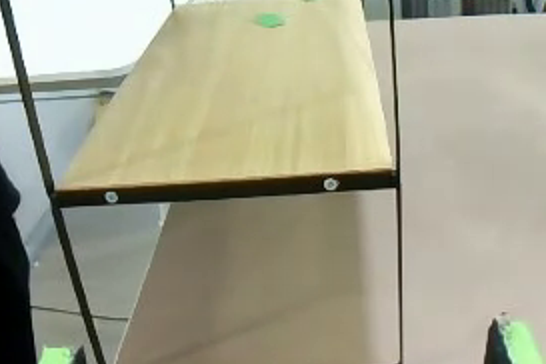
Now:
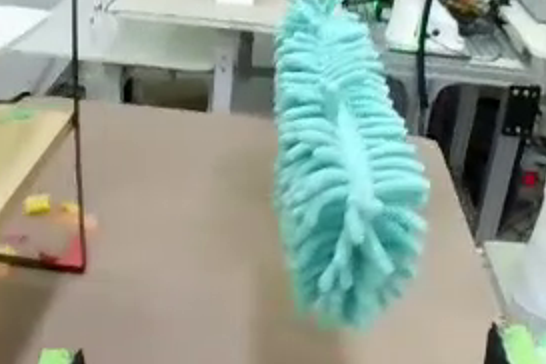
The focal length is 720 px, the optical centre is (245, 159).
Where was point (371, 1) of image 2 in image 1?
out of view
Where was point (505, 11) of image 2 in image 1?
out of view
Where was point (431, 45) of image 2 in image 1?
out of view
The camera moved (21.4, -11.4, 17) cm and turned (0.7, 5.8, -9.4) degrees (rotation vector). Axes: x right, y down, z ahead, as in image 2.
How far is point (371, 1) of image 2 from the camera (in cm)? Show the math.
Same point in image 1: out of view, so can't triangulate
Depth by eye ≈ 220.3 cm
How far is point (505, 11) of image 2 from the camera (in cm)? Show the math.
Same point in image 1: out of view, so can't triangulate
Depth by eye ≈ 209.7 cm
